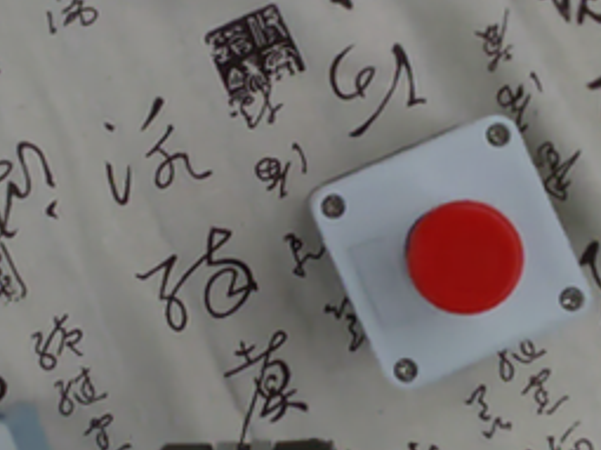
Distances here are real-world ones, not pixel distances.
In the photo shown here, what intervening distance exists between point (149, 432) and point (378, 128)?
0.485 ft

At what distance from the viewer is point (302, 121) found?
1.349ft

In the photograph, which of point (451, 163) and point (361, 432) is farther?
point (361, 432)

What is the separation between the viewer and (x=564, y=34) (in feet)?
1.35

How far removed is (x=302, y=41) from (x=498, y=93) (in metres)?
0.08

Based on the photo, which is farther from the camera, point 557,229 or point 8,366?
point 8,366

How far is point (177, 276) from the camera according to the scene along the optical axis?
16.23 inches

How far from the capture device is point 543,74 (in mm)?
409

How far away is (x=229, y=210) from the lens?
1.352 feet

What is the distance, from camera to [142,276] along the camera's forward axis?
0.41m

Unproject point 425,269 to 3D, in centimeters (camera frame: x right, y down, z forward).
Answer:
(3.8, 1.3, 32.2)

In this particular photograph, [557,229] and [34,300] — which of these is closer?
[557,229]

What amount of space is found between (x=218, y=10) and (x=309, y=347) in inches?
5.33

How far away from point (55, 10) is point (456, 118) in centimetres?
16.1

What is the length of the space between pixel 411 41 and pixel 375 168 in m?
0.09

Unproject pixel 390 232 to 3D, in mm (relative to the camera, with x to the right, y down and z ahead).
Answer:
(29, 2, 345)

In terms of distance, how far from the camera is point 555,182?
407 mm

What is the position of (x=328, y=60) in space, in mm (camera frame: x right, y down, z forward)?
(11, -64, 410)

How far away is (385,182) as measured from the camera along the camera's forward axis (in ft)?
1.13

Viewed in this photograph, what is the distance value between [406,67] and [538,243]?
10.0cm

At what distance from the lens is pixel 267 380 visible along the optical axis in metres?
0.41
